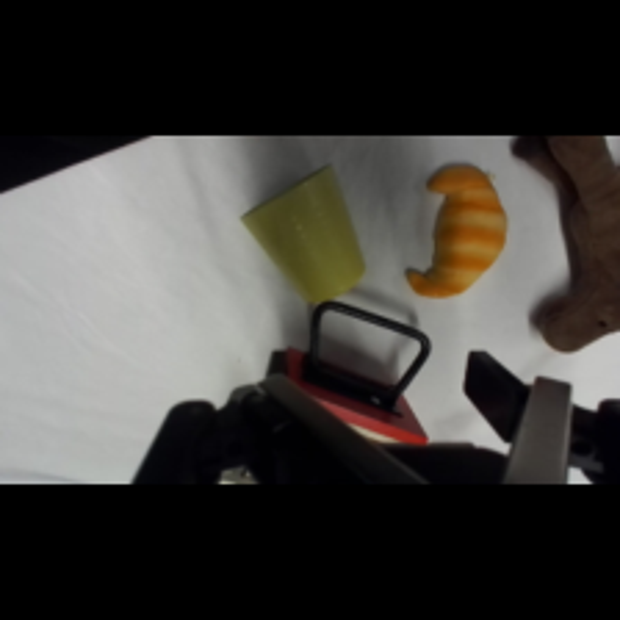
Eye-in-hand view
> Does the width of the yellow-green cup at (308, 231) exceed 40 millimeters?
Yes.
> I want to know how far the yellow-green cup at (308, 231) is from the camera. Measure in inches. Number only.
9.2
